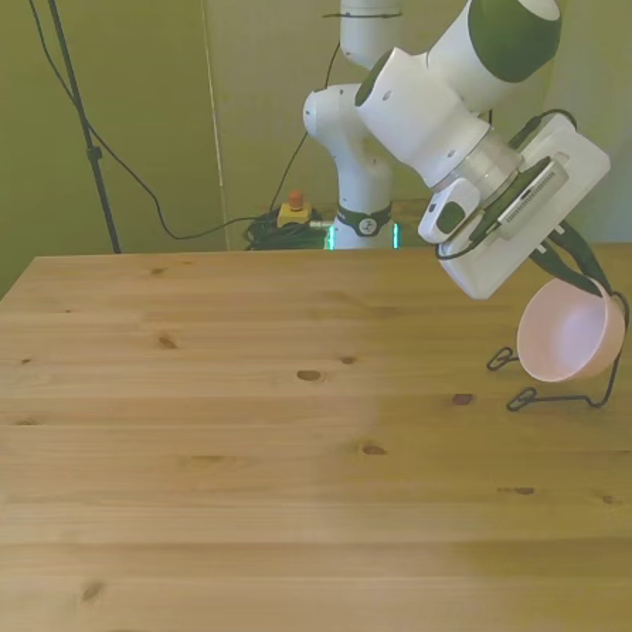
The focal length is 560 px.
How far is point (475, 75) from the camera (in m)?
0.569
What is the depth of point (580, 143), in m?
0.573
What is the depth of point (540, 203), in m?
0.583
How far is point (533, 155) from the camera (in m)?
0.577
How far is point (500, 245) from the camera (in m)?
0.590
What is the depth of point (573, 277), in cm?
59.8
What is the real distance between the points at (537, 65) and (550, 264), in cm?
20.1
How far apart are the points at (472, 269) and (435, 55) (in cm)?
23.2
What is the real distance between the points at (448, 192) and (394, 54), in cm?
14.8
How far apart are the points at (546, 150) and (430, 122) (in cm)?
12.9
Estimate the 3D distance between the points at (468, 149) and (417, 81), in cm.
8.4
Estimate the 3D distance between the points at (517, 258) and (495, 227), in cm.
4.1
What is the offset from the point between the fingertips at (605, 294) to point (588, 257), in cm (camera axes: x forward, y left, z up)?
-1.5, 2.7, 3.9
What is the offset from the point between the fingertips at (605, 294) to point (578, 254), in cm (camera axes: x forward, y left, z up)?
-1.5, 3.7, 4.2
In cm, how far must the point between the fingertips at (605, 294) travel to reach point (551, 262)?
7.4
